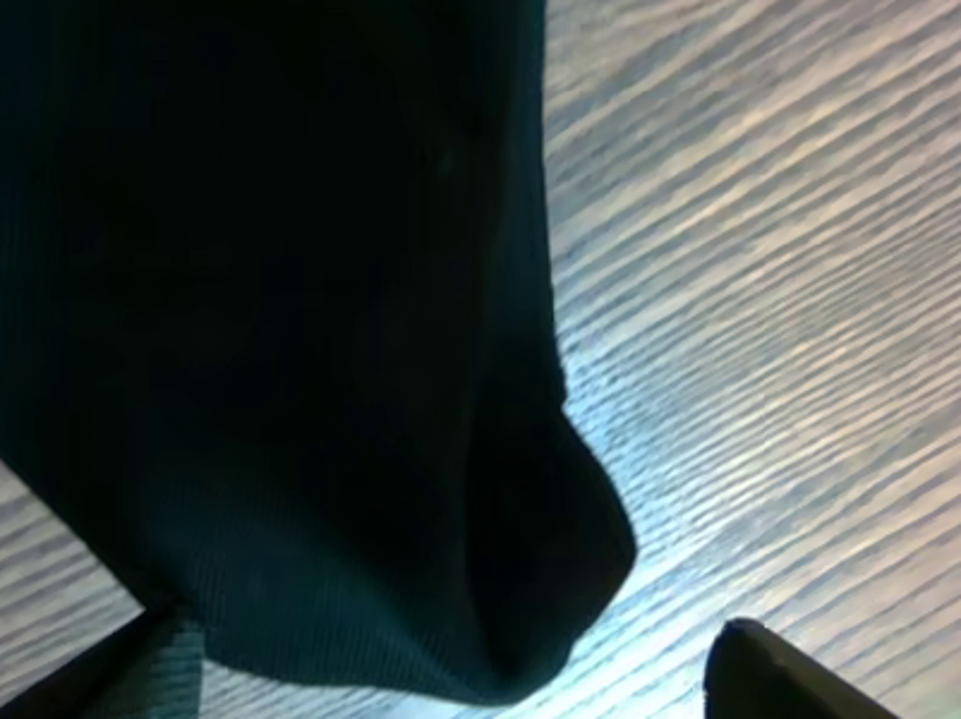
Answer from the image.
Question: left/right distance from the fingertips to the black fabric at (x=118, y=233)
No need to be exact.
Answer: The lateral move that lines the hand up with the black fabric at (x=118, y=233) is 36 mm left.

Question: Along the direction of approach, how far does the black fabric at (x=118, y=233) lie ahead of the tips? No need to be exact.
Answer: In the gripper's forward direction, the gap from the tips to the black fabric at (x=118, y=233) measures 11 mm.

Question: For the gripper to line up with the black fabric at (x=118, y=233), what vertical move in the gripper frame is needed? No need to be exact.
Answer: The up/down offset of the black fabric at (x=118, y=233) from the tool axis, in the tool frame, is 49 mm up.

